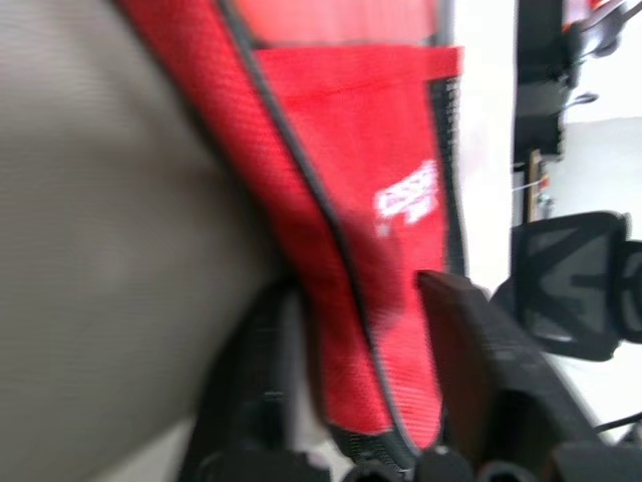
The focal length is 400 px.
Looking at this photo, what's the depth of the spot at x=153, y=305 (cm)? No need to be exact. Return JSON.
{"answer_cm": 8}

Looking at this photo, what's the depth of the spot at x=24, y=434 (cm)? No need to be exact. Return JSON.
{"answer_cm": 7}

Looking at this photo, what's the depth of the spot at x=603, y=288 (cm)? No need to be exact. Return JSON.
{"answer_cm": 116}

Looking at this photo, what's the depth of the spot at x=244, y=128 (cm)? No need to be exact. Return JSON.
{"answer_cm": 7}

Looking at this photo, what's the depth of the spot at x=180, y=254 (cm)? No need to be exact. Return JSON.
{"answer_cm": 8}

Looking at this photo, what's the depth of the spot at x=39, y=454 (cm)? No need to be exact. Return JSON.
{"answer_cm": 7}

